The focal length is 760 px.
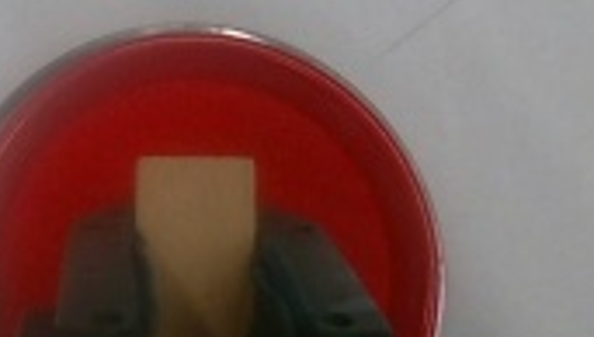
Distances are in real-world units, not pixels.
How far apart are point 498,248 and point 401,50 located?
40mm

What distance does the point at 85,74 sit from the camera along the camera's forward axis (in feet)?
0.375

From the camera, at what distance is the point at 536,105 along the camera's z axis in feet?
0.512

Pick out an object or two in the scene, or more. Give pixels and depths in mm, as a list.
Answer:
- small tan wooden block (192, 258): 93 mm

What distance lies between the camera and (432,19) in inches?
6.02

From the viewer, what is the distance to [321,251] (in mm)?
91

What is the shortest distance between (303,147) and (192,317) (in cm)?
4.2

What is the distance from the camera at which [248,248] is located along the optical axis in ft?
0.308

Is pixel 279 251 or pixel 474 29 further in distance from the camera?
pixel 474 29

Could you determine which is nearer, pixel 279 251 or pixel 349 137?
pixel 279 251

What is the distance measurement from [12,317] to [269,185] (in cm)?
4.6

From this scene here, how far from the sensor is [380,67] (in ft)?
0.484

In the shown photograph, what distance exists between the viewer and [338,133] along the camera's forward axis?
0.127 m

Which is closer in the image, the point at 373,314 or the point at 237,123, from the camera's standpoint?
the point at 373,314

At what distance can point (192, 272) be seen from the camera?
93 millimetres

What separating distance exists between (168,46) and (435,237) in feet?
0.170

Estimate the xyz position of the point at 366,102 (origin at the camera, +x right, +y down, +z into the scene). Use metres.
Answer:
(0.011, -0.011, 0.132)

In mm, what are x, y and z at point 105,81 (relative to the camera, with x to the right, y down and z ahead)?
(-30, -14, 116)
